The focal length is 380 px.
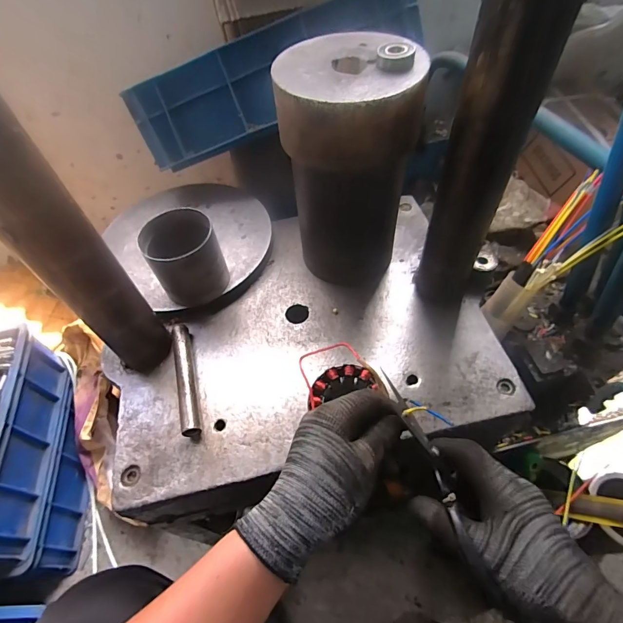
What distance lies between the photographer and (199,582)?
0.844ft

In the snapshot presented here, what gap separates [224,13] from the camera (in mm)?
504

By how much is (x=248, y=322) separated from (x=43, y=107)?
0.655 metres

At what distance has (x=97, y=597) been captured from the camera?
0.315 meters

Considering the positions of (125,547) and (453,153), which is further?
(125,547)

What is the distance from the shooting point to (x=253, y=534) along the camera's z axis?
268 millimetres

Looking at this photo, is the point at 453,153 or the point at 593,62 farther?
the point at 593,62

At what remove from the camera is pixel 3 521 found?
605 millimetres

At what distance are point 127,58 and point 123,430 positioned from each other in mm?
686

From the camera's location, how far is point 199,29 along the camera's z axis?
700 millimetres

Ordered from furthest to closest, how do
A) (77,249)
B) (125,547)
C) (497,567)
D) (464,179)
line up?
(125,547)
(464,179)
(77,249)
(497,567)

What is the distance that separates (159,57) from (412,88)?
0.620 meters

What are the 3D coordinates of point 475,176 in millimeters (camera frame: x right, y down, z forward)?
(153, -127, 353)

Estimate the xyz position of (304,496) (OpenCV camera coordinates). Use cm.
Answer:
(-0.5, 13.6, 27.8)

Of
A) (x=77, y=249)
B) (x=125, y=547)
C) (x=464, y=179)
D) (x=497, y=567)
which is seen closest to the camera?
(x=497, y=567)

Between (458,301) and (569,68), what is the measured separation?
2.232 ft

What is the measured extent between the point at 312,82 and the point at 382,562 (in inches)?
30.29

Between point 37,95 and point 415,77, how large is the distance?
75.2cm

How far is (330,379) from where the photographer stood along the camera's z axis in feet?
1.332

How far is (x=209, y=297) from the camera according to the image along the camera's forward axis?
1.603 feet

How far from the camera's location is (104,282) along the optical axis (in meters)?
0.362

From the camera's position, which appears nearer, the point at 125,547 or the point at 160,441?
the point at 160,441

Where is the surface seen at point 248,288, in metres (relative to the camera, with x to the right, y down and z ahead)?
(-0.088, -0.032, 0.528)
